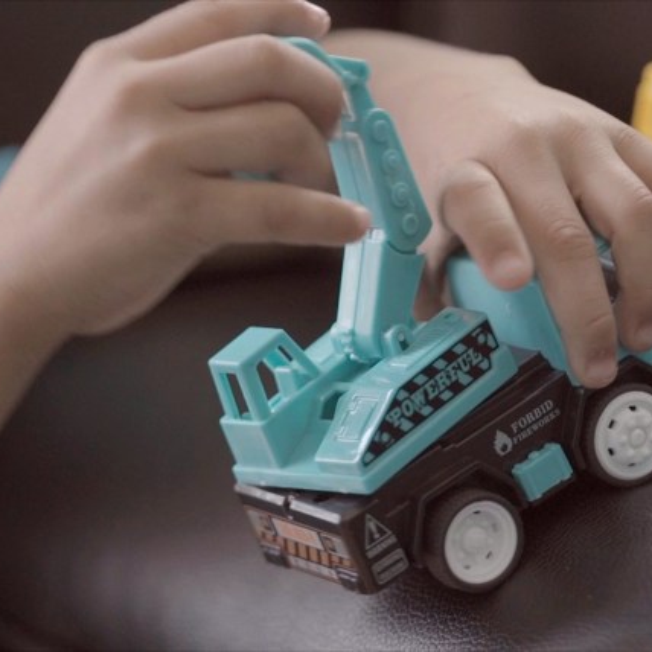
**Question:** In this picture, how far from the camera is the toy crane truck located at (428, 401) (centimetres)? A rough figure will do. Say it as you would aloud.
**Answer:** forty-two centimetres

**Question:** How wide is the teal crane arm where the fingers would close on it (centimetres)? A rough figure will do. Say it as you would aloud.
**Answer:** two centimetres

**Question:** Say the depth of the teal crane arm. (Unit: centimetres) A rough figure will do. Say it as you would aloud.
**Answer:** forty-two centimetres

**Question:** Quick check: how far is the teal crane arm located at (389, 227) from the toy crane truck located at (428, 401) (centimetres)? A rough figure will do. Say it as you would aloud.
**Answer:** four centimetres

